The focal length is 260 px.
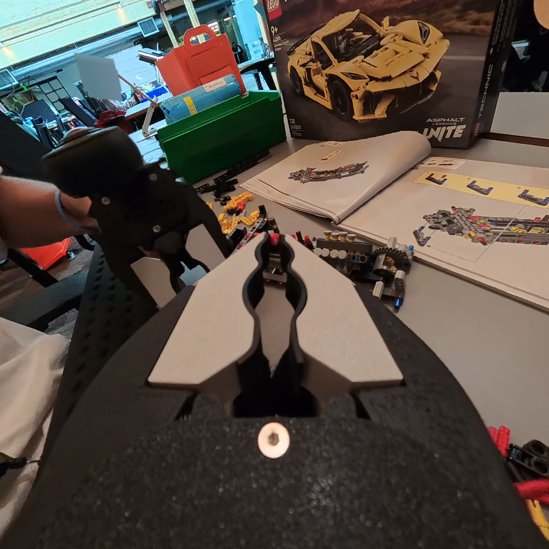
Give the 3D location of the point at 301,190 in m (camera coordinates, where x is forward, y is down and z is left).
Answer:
(0.401, -0.135, -0.044)

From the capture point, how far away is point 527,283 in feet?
0.634

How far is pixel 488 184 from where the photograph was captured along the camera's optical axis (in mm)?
281

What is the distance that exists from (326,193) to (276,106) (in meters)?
0.331

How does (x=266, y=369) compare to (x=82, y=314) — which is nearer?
(x=266, y=369)

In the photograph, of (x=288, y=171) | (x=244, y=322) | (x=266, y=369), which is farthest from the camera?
(x=288, y=171)

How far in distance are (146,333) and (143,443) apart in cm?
3.4

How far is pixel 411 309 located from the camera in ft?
0.691

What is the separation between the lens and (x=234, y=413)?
195 mm

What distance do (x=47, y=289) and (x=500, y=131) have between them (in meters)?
0.776

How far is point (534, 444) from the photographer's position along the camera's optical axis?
5.25 inches

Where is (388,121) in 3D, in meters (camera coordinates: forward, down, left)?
(0.407, -0.255, -0.188)

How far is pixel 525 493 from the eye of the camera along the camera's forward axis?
12.1cm

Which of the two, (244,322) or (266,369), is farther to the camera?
(266,369)

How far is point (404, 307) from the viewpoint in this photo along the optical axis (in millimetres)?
214

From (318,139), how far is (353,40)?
18.4 centimetres

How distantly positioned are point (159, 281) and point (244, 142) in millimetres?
472

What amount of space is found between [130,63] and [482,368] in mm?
5606

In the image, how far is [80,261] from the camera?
2.155 metres

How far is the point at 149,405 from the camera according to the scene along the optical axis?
61 millimetres

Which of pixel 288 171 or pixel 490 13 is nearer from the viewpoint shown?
pixel 490 13

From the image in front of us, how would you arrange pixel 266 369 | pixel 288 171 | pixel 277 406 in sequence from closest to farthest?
pixel 277 406 < pixel 266 369 < pixel 288 171

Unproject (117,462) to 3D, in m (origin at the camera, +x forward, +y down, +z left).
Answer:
(0.049, 0.034, 0.028)
